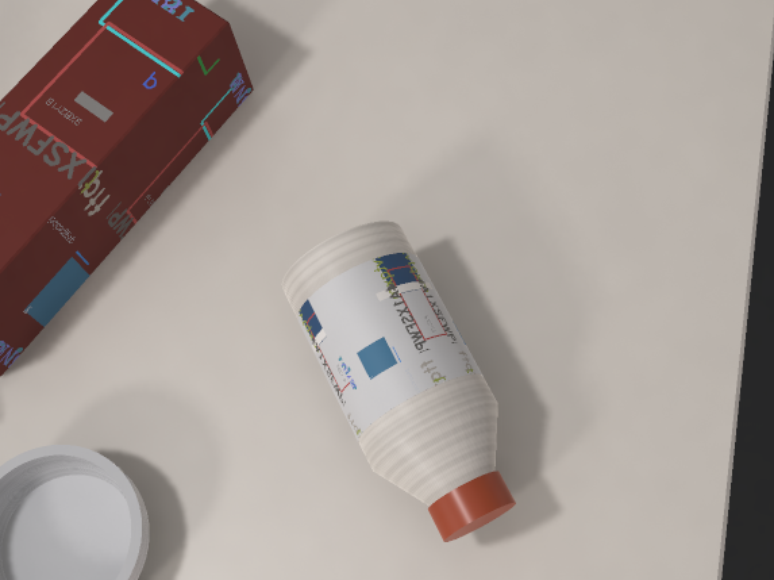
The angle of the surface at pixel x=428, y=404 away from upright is 87 deg.
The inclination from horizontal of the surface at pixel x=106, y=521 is 0 deg.
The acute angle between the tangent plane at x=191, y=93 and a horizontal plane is 90 deg.
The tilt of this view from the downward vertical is 19 deg.
